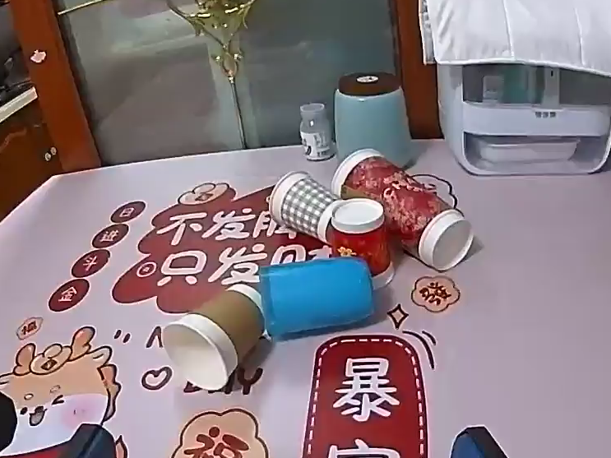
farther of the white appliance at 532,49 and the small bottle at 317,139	the small bottle
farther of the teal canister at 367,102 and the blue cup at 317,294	the teal canister
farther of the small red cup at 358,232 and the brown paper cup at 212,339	the small red cup
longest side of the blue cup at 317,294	102 mm
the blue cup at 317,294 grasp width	66 mm
